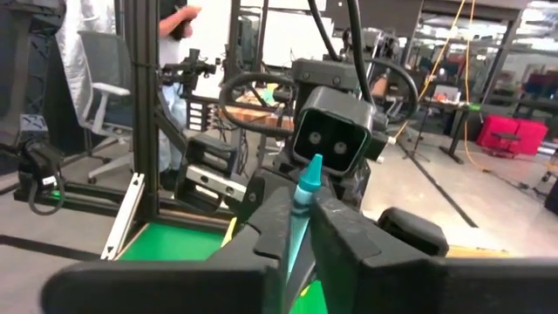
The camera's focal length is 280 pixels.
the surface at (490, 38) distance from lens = 13.1 ft.
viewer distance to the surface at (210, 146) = 0.7 ft.
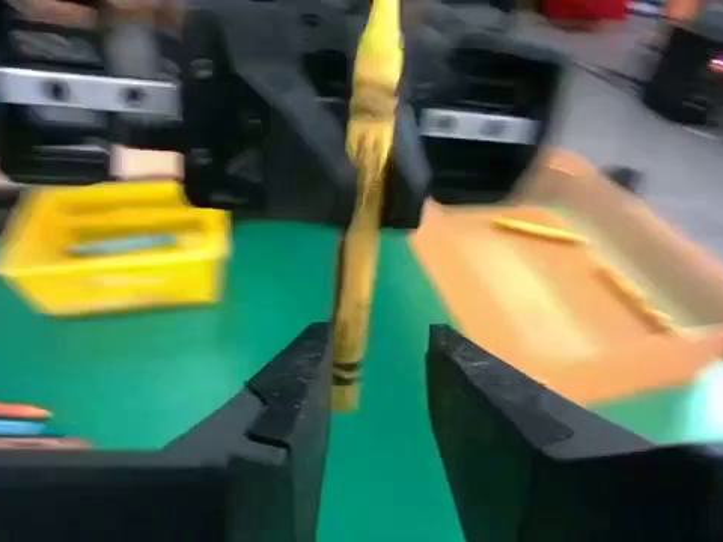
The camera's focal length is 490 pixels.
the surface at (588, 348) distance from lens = 1.2 ft.
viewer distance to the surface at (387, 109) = 0.3 ft.
